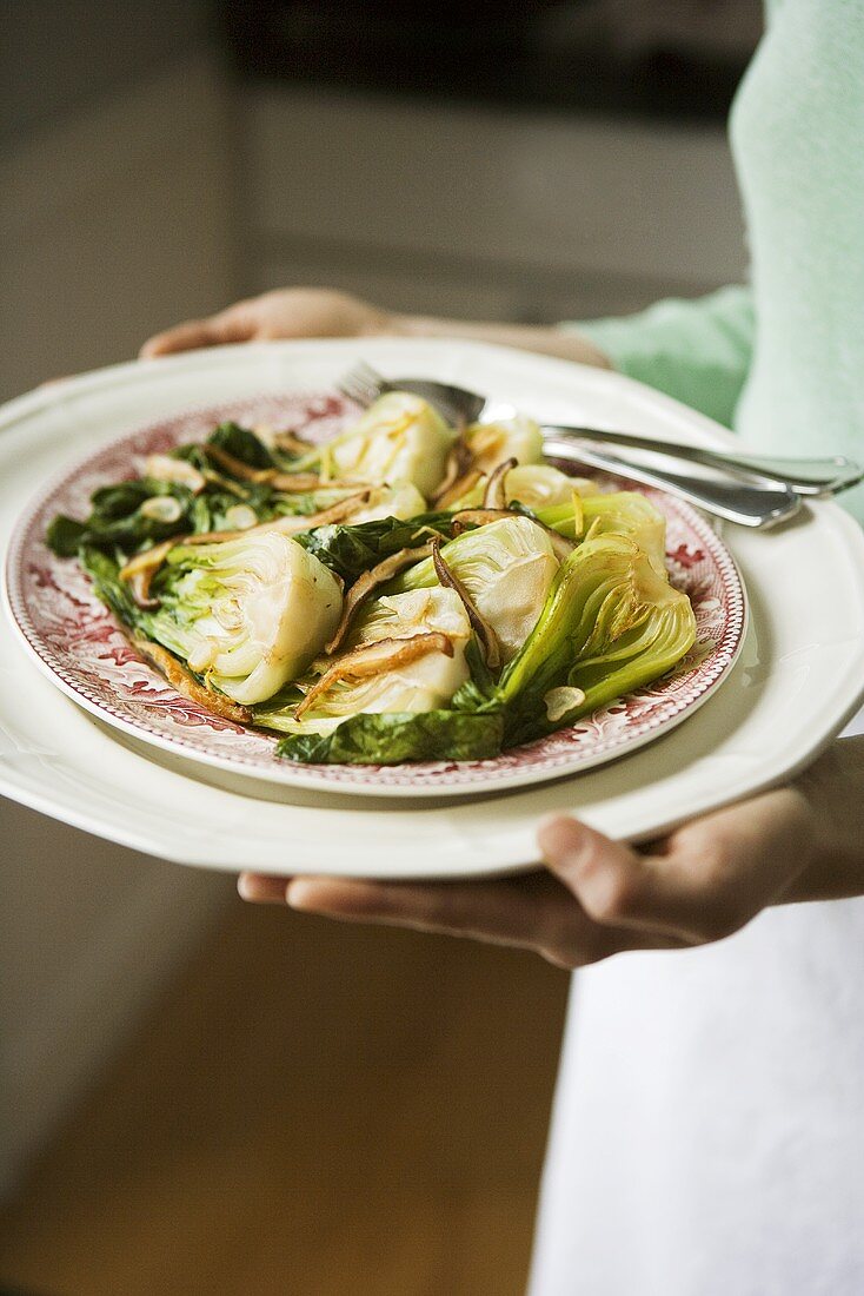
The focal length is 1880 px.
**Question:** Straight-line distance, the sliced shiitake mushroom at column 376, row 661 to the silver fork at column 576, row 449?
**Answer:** 172 millimeters

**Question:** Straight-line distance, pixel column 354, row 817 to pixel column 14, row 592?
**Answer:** 145 millimeters

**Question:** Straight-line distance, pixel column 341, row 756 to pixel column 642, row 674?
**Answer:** 90 millimeters

